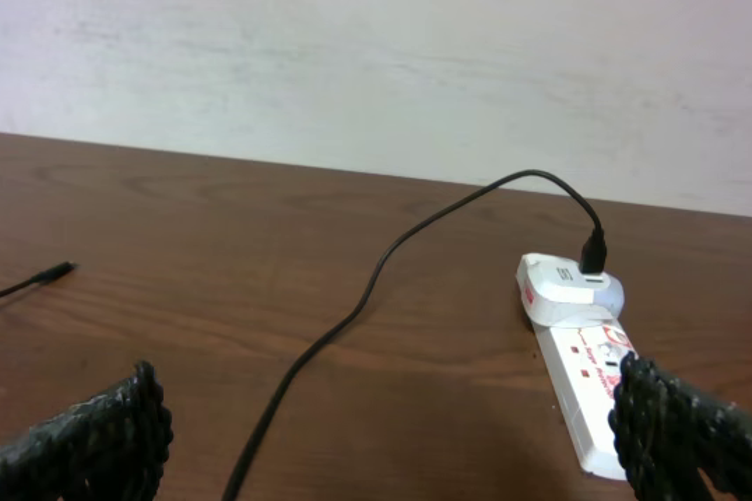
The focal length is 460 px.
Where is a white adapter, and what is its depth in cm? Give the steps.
Position in the image: (572, 300)
Edge pixels: (550, 376), (630, 347)
Apparent size = √((630 − 550)² + (376 − 347)²) = 85 px
Real size ≈ 6.3 cm
Distance from the camera = focal length × real size / apparent size = 460 × 6.3 / 85 = 34.1 cm
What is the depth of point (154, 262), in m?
0.41
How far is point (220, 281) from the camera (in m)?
0.39
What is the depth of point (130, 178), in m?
0.55
